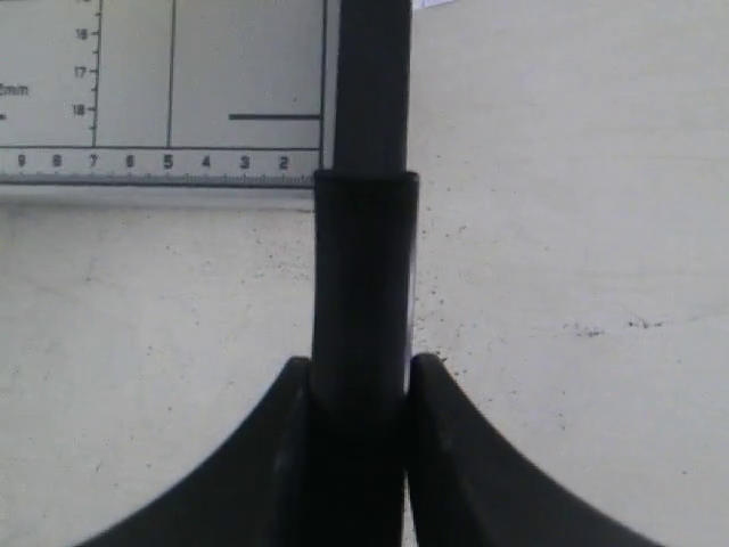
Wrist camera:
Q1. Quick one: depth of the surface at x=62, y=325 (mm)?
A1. Roughly 187mm from the viewpoint.

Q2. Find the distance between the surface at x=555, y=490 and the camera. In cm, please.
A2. Roughly 7.2cm.

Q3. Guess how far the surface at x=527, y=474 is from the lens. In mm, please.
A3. Around 76mm.

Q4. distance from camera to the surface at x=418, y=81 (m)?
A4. Depth: 0.173m.

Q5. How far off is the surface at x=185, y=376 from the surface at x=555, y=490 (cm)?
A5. Approximately 13.7cm.

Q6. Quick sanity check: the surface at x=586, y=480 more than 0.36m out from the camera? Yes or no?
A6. no

